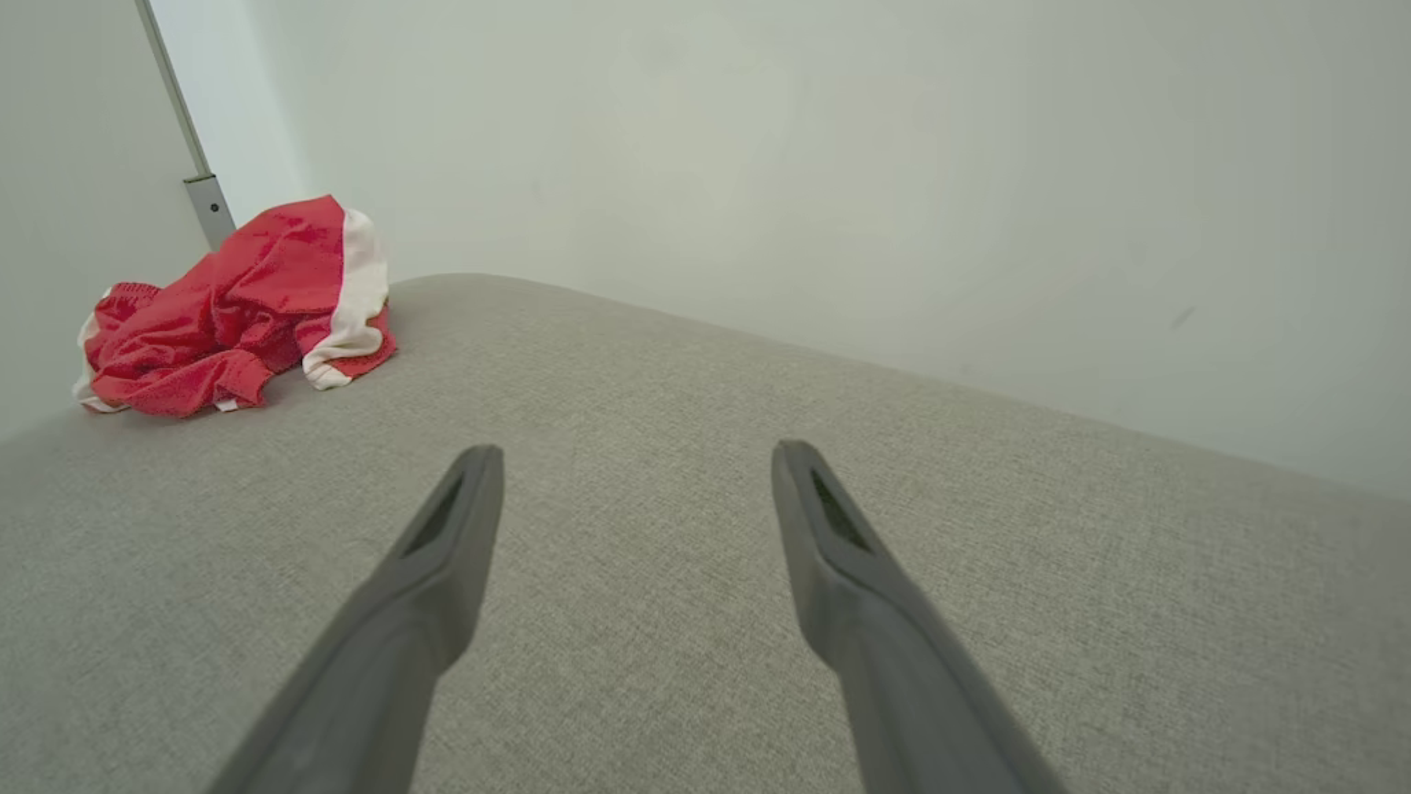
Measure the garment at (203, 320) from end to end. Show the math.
Physical size ≈ 17.5 cm
Edges: (81, 350), (386, 277)
Apparent size = √((386 - 81)² + (350 - 277)²) = 314 px
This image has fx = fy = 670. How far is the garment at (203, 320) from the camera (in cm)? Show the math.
Depth = focal length × physical size / apparent size = 670 × 17.5 / 314 = 37.3 cm
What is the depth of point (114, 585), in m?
0.253
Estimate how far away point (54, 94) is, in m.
0.814
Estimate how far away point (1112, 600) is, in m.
0.202
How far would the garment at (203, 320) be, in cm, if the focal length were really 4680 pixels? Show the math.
Depth = focal length × physical size / apparent size = 4680 × 17.5 / 314 = 260.8 cm
